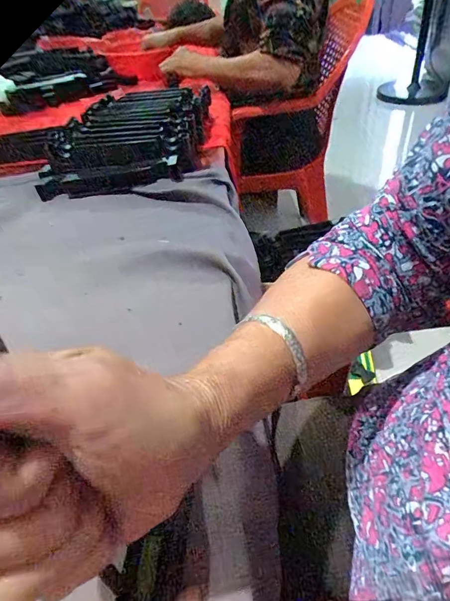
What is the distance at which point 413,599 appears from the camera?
0.22 metres

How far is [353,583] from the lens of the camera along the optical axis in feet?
0.93

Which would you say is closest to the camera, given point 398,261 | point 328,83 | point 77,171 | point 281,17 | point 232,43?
point 398,261

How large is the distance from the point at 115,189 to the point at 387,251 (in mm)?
389

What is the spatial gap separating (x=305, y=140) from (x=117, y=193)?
67.1cm

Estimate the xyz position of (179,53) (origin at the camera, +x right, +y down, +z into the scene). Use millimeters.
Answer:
(-101, -549, 892)

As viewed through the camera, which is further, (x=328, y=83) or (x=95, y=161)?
(x=328, y=83)

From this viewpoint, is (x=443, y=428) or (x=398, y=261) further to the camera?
(x=398, y=261)

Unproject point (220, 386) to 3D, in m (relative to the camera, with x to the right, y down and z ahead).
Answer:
(-0.002, 0.038, 0.177)

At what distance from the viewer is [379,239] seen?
0.27 metres

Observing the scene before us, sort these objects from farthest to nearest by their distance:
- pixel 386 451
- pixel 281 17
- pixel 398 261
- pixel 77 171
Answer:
pixel 281 17, pixel 77 171, pixel 386 451, pixel 398 261

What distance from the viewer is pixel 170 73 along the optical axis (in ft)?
3.15

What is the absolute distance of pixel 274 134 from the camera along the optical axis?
38.45 inches

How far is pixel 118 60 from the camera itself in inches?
40.75

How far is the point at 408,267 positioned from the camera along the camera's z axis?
0.873ft

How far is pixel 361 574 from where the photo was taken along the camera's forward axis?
0.27 m

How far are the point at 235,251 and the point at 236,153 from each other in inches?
24.21

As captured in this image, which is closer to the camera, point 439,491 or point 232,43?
point 439,491

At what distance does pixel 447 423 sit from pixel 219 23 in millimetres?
1130

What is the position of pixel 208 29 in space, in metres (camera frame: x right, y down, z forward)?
(-0.042, -0.698, 1.034)

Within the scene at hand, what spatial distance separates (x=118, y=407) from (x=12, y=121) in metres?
1.02

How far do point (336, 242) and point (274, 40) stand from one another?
721 mm

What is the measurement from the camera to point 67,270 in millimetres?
430
